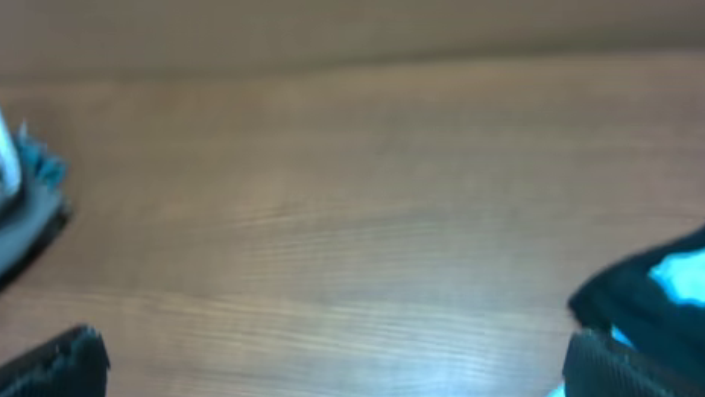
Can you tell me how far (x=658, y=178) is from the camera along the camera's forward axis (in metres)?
0.556

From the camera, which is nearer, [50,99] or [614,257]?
[614,257]

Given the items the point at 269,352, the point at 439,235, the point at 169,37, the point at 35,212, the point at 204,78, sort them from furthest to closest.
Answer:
the point at 204,78, the point at 169,37, the point at 35,212, the point at 439,235, the point at 269,352

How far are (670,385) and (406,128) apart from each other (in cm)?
59.1

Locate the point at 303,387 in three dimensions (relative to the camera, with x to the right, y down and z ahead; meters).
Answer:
(-0.048, 0.182, 0.484)

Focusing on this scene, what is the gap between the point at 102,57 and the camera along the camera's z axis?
2.488 ft

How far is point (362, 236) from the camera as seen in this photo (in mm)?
567

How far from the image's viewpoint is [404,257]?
54.5 centimetres

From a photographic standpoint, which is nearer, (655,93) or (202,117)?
(655,93)

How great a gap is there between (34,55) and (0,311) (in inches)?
16.79

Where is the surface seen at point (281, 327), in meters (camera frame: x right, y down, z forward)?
(-0.074, 0.135, 0.520)

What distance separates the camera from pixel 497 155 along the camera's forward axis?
1.981 feet

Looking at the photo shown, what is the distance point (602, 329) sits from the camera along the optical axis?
1.515 feet

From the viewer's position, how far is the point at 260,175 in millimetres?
639

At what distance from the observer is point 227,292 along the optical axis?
55.0cm

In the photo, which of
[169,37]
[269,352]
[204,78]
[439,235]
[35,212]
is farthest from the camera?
[204,78]

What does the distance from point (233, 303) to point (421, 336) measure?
20.6 cm

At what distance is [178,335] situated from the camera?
0.530 meters

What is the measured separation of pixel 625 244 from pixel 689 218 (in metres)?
0.075

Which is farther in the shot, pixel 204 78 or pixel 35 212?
pixel 204 78

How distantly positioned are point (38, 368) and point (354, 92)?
0.653 meters

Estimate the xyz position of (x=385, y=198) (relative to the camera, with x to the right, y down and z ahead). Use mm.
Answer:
(38, 0, 592)

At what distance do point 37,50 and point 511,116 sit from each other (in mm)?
733
